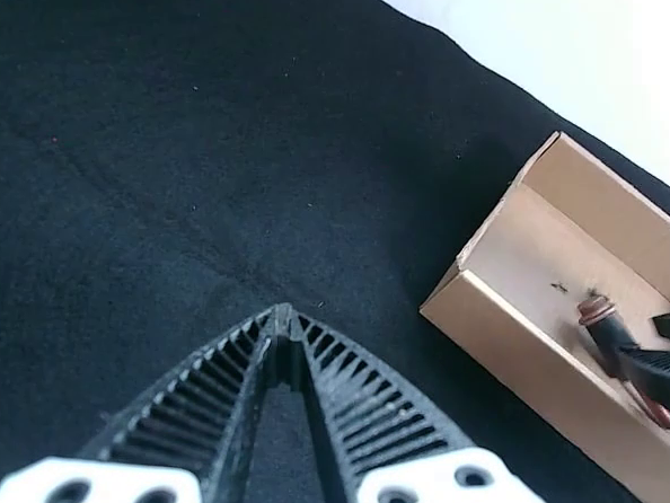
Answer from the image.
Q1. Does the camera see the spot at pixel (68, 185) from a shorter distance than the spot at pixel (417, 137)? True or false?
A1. True.

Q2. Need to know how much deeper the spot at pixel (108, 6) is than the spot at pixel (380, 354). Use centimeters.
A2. 6.2 centimeters.

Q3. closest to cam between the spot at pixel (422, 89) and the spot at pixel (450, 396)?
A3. The spot at pixel (450, 396).

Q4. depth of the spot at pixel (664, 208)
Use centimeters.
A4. 38.0 centimeters.

